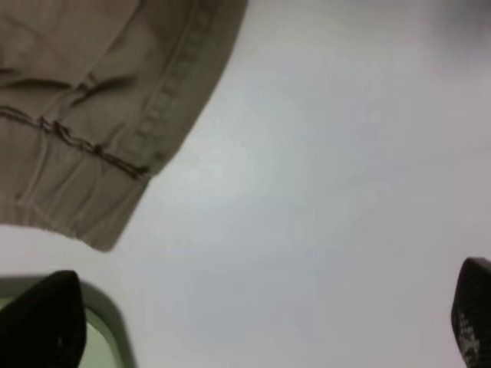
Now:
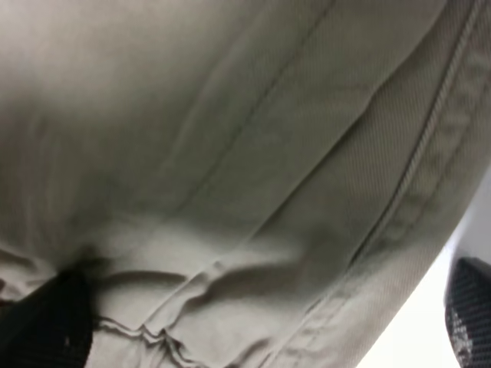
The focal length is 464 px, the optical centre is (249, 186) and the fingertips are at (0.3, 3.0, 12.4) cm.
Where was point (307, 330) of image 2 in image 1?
[149, 117]
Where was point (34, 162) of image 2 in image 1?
out of view
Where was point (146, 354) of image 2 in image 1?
[45, 137]
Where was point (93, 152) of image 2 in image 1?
out of view
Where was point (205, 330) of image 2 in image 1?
[84, 117]
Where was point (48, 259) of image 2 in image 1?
out of view
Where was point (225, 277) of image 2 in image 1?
[98, 86]
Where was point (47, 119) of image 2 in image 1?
out of view
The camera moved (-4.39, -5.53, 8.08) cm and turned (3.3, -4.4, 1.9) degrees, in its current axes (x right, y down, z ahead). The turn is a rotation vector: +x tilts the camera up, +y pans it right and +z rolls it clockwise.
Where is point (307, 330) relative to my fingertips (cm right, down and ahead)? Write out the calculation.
Same point in image 1: (149, 117)
Lens distortion: small
Without the rotation = (149, 117) rotated by (-3.3, 4.4, -1.9) degrees = (185, 148)
Shift in y = 148 − 330 = -182 px
Pixels from centre = 148 − 186 = -38 px
Depth = (focal length × move down − pixels from centre × move ahead) / shift = (464 × (-5.53) − (-38) × 8.08) / (-182) = (-2565.92 − (-307.04)) / (-182) = -2258.88 / (-182) = 12.4 cm
Right of the camera = (x − centre x) × depth / focal length = (307 − 249) × 12.4 / 464 = 1.6 cm
Down from the camera = (y − centre y) × depth / focal length = (330 − 186) × 12.4 / 464 = 3.8 cm
From the fingertips = (right, down, depth) − fingertips = (1.6, 3.8, 12.4) − (0.3, 3.0, 12.4) = (1.3, 0.8, 0.0) cm
If I closed now, would that point be between the fingertips? yes
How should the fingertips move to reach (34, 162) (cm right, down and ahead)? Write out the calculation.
Same point in image 1: out of view, so can't triangulate
Depth ≈ 11.0 cm
Right of the camera = (x − centre x) × depth / focal length = (34 − 249) × 11.0 / 464 = -5.1 cm
Down from the camera = (y − centre y) × depth / focal length = (162 − 186) × 11.0 / 464 = -0.6 cm
From the fingertips = (right, down, depth) − fingertips = (-5.1, -0.6, 11.0) − (0.3, 3.0, 12.4) = (-5.4, -3.6, -1.4) cm
If I closed now, would that point be between the fingertips? no
